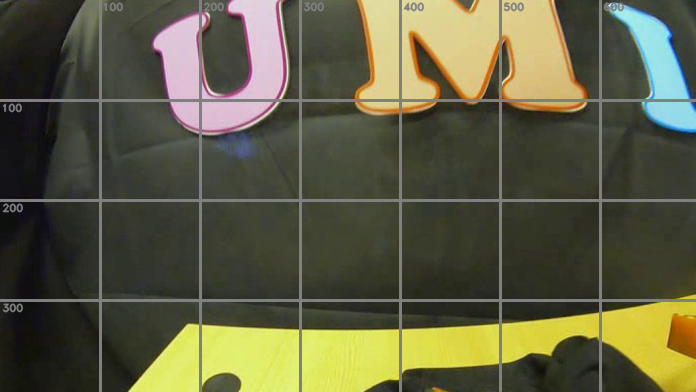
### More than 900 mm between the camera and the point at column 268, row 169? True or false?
false

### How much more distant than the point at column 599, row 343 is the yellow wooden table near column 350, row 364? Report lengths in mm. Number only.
99

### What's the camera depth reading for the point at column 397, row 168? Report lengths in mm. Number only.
437

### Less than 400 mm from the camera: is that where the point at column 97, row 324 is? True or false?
false

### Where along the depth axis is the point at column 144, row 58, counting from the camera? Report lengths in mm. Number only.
479

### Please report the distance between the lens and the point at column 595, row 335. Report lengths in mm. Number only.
308

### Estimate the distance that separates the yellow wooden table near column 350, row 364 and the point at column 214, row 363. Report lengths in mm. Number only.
176

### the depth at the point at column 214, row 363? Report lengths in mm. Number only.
327

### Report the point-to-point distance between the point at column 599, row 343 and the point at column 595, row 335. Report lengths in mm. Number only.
120

